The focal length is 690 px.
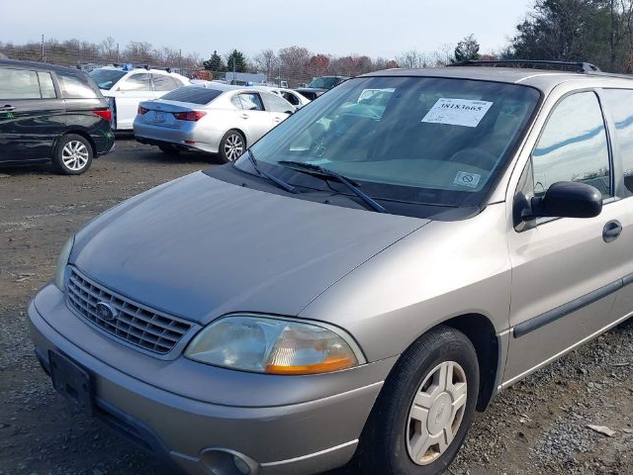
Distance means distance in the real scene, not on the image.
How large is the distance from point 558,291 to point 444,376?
904 mm

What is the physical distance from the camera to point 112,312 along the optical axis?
268 cm

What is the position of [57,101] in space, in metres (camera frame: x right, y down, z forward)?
(-3.79, -1.99, 10.43)

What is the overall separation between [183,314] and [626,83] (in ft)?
10.6

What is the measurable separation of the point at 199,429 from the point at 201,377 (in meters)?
0.18

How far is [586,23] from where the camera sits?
38.0 metres

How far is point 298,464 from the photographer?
2450 mm

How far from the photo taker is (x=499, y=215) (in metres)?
3.02

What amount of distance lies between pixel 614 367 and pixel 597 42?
38404 millimetres

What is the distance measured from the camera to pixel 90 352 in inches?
105

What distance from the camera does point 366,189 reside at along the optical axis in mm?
3212

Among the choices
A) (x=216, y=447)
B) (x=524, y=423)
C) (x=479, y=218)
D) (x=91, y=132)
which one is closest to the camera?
(x=216, y=447)

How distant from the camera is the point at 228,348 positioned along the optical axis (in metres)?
2.41

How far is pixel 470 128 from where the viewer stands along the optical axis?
3.39 metres

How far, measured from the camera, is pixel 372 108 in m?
3.84

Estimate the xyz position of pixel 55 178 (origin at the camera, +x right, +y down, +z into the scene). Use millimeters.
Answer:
(-3903, -876, 10605)

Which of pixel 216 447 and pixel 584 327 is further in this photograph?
pixel 584 327

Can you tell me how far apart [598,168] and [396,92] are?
119cm

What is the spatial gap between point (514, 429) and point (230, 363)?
6.00 feet

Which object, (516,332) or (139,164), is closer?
(516,332)

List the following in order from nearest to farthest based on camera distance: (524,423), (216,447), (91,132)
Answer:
(216,447) → (524,423) → (91,132)

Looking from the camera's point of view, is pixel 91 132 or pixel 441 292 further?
pixel 91 132

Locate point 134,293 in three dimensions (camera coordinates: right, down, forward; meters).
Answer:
(-0.69, 0.21, 2.65)
